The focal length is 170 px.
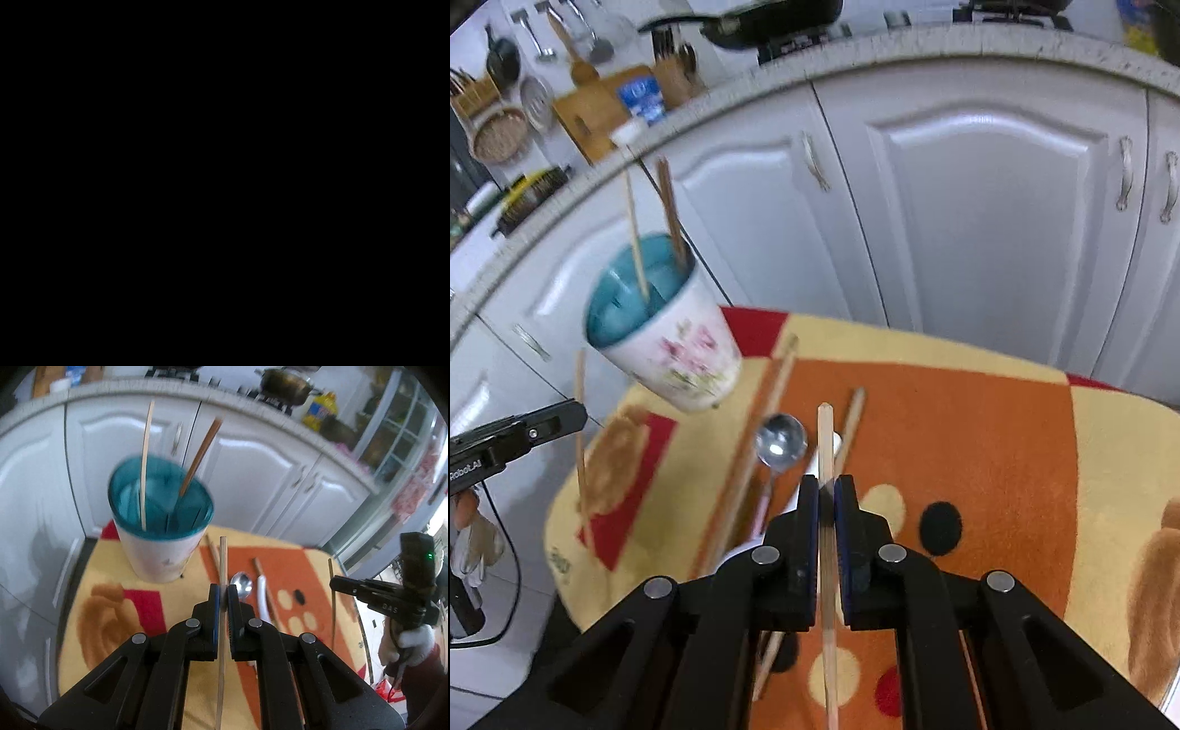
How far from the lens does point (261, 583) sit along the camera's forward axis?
283 mm

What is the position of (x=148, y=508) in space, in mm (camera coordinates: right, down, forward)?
(-97, -55, 209)

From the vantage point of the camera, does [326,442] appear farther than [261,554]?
Yes

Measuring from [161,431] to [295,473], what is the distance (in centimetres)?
47.2

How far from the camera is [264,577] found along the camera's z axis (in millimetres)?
309

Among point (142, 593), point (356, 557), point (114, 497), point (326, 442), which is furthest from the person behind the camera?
point (356, 557)

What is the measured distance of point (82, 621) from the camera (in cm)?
15.9

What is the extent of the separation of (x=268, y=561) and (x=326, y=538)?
0.771 m

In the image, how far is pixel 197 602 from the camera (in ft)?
0.789

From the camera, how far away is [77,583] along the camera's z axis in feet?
1.829

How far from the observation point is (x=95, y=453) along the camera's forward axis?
386 millimetres

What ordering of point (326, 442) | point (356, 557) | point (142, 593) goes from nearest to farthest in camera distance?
point (142, 593) < point (326, 442) < point (356, 557)

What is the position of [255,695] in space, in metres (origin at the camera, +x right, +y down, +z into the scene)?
(0.047, 0.202, 0.171)

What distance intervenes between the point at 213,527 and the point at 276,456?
14.27 inches

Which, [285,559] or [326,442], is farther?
[326,442]

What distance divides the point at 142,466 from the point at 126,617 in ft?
0.634

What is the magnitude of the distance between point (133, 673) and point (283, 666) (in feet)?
0.182

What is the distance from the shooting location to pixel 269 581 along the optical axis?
0.307 meters

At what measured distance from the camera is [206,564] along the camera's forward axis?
11.28 inches

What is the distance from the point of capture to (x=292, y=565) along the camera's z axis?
1.166 ft

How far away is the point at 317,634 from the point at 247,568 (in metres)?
0.190

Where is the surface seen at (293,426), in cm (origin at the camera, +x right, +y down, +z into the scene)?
(21.4, -36.5, 38.5)

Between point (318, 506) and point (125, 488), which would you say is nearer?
point (125, 488)
